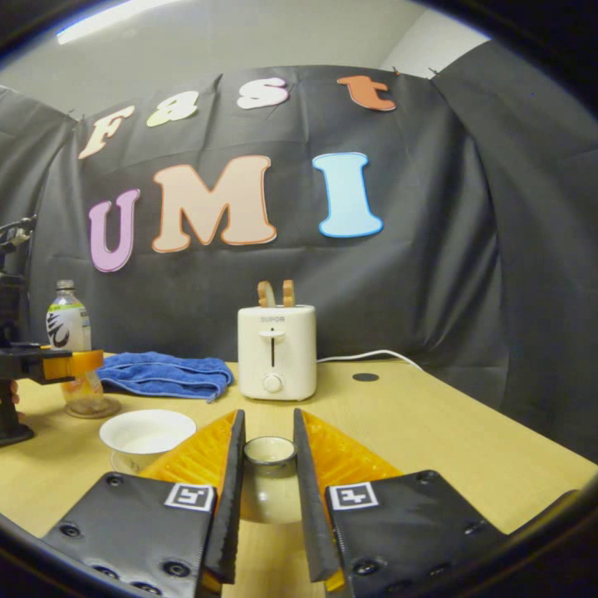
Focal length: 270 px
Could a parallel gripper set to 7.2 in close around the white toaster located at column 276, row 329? yep
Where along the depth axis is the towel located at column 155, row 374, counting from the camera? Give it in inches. Estimated at 18.4 in.
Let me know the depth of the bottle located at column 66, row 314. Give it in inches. I'd say 11.0 in.
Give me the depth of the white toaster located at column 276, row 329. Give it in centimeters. Depth: 42.2 cm.
